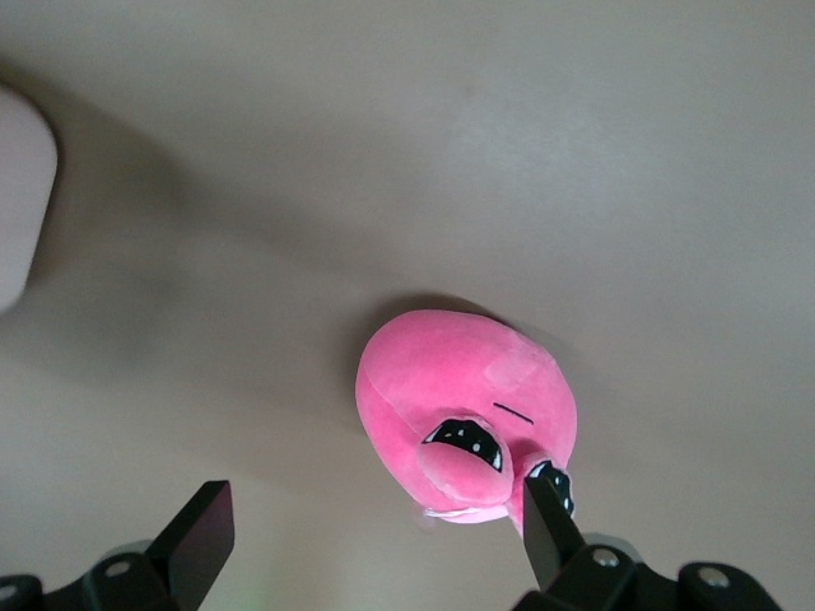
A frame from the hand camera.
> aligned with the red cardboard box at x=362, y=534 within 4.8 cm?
This image doesn't seem to have a red cardboard box in it.
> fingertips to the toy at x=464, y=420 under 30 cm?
yes
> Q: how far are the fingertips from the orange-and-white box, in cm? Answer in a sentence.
This image doesn't seem to have an orange-and-white box in it.
